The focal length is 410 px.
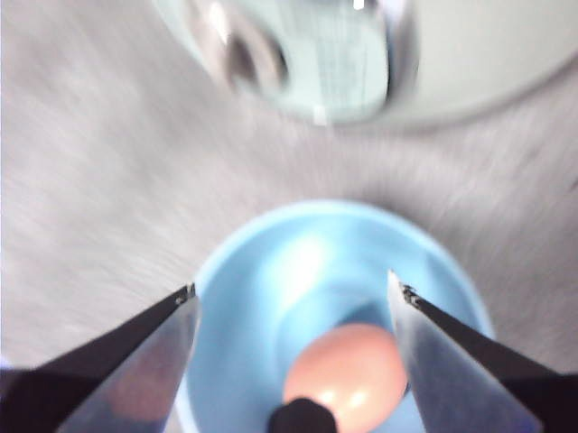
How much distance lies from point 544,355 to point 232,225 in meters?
0.17

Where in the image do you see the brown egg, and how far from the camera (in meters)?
(346,376), 0.162 meters

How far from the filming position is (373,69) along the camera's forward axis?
0.464ft

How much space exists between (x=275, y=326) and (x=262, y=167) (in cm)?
9.0

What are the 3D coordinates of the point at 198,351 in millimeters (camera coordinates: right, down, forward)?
(-41, 57, 172)

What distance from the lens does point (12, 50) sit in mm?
289

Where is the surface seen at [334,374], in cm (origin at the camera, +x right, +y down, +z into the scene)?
(1.5, 6.4, 16.2)

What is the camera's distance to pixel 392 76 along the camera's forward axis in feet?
0.48

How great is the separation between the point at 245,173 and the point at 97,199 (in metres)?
0.09

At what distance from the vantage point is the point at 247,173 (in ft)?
0.78

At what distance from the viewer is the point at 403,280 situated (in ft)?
0.61

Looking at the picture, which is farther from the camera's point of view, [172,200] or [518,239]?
[172,200]

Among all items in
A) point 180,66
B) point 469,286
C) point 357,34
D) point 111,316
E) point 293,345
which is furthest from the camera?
point 180,66

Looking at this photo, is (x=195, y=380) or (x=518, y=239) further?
(x=518, y=239)

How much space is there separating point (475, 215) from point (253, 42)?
0.462 feet

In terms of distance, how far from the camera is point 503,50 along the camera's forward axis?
149mm

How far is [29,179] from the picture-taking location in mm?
264

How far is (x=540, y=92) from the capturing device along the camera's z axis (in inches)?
8.54
